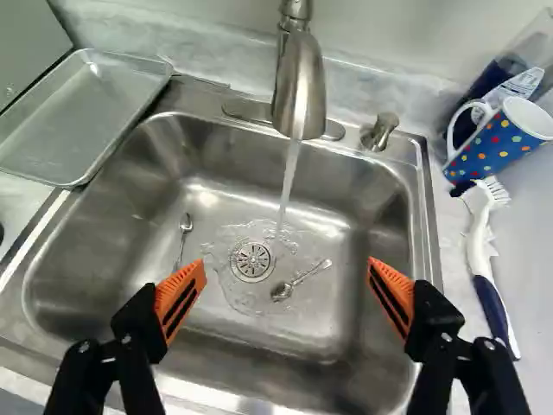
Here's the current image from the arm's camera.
camera depth of the white-and-navy brush at (x=479, y=242) - 35.4 cm.
the shallow metal tray at (x=81, y=111) → the white-and-navy brush at (x=479, y=242) length - 78.9 cm.
Euclidean distance the steel sink at (x=388, y=208) to the surface at (x=174, y=313) - 42.8 cm.
straight-line distance the surface at (x=167, y=404) to the surface at (x=447, y=22) - 67.9 cm.
larger camera distance the surface at (x=447, y=22) or the surface at (x=167, y=404) - The surface at (x=447, y=22).
